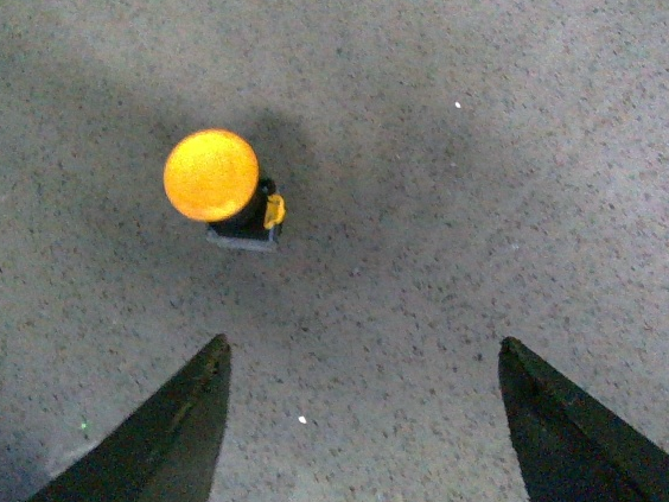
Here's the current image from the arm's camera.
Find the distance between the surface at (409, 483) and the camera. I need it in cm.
21.7 centimetres
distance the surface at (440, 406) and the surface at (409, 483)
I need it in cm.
3.7 centimetres
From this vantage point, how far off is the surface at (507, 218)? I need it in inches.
9.4 inches
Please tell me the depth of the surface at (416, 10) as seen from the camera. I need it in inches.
10.6 inches
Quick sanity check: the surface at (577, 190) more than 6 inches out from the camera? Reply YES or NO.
YES
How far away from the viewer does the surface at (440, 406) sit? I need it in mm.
223 millimetres
